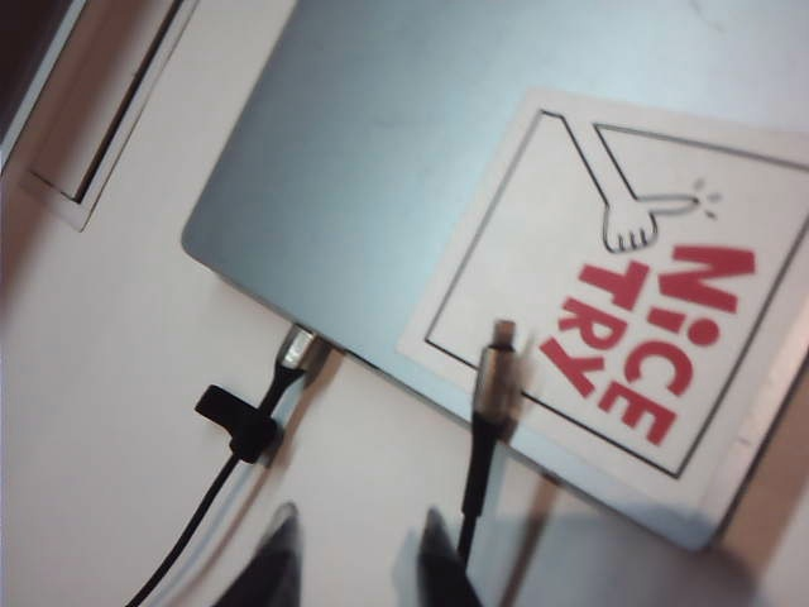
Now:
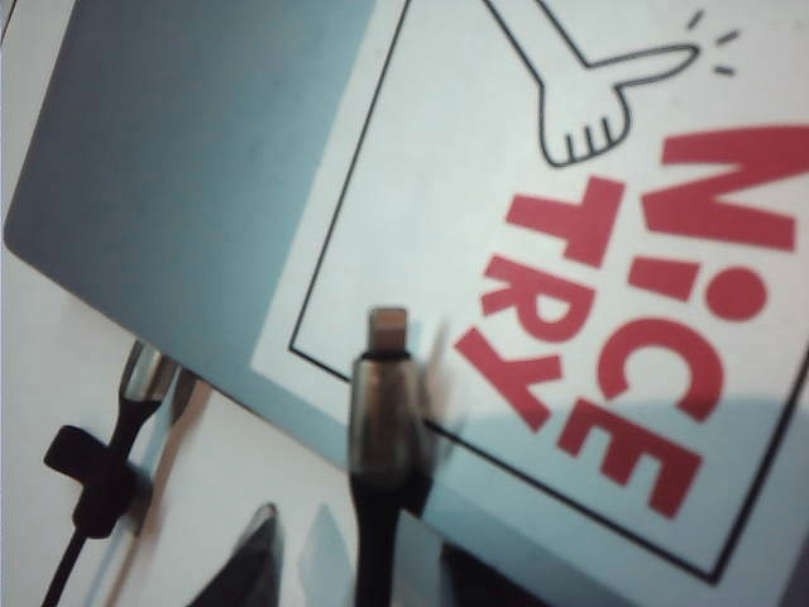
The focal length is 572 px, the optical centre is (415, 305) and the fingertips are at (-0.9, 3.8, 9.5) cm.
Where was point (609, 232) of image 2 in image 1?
[639, 292]
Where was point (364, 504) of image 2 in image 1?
[481, 432]
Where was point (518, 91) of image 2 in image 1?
[593, 206]
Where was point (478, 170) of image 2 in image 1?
[563, 246]
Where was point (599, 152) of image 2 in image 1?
[637, 247]
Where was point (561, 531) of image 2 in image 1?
[594, 451]
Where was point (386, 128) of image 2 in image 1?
[506, 212]
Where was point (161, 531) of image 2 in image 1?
[289, 465]
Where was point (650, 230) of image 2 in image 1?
[661, 294]
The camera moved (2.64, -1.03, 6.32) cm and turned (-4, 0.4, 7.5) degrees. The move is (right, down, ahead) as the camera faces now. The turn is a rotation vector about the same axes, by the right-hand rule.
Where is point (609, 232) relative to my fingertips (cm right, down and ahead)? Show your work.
Match in image 1: (639, 292)
Lens distortion: small
With the camera's turn undone = (639, 292) rotated by (4, -0.4, -7.5) degrees = (629, 223)
Shift in x = 629 − 609 = 20 px
Pixels from centre = 629 − 415 = 214 px
Depth = (focal length × move right − pixels from centre × move ahead) ÷ shift = (572 × 2.64 − 214 × 6.32) ÷ 20 = (1510.08 − 1352.48) ÷ 20 = 157.6 ÷ 20 = 7.9 cm
Right of the camera = (x − centre x) × depth ÷ focal length = (609 − 415) × 7.9 ÷ 572 = 2.7 cm
Down from the camera = (y − centre y) × depth ÷ focal length = (232 − 305) × 7.9 ÷ 572 = -1.0 cm
Offset = (right, down, depth) − fingertips = (2.7, -1.0, 7.9) − (-0.9, 3.8, 9.5) = (3.6, -4.8, -1.6) cm
Between the fingers? no
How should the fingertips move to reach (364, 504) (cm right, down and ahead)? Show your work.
Match in image 1: (481, 432)
Lens distortion: small
With the camera's turn undone = (481, 432) rotated by (4, -0.4, -7.5) degrees = (489, 381)
Shift in x = 489 − 364 = 125 px
Pixels from centre = 489 − 415 = 74 px
Depth = (focal length × move right − pixels from centre × move ahead) ÷ shift = (572 × 2.64 − 74 × 6.32) ÷ 125 = (1510.08 − 467.68) ÷ 125 = 1042.4 ÷ 125 = 8.3 cm
Right of the camera = (x − centre x) × depth ÷ focal length = (364 − 415) × 8.3 ÷ 572 = -0.7 cm
Down from the camera = (y − centre y) × depth ÷ focal length = (504 − 305) × 8.3 ÷ 572 = 2.9 cm
Offset = (right, down, depth) − fingertips = (-0.7, 2.9, 8.3) − (-0.9, 3.8, 9.5) = (0.2, -0.9, -1.2) cm
Between the fingers? maybe
